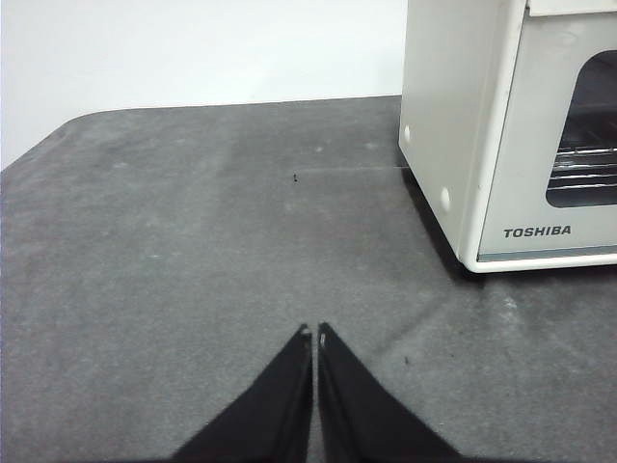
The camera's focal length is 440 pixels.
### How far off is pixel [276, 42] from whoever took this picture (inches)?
25.7 inches

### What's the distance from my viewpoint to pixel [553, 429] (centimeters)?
21.9 centimeters

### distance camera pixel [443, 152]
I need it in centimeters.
30.4 centimeters

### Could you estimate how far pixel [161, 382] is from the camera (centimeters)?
25.6 centimeters

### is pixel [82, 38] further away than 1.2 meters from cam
No

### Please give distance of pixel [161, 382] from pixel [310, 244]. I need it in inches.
6.3 inches

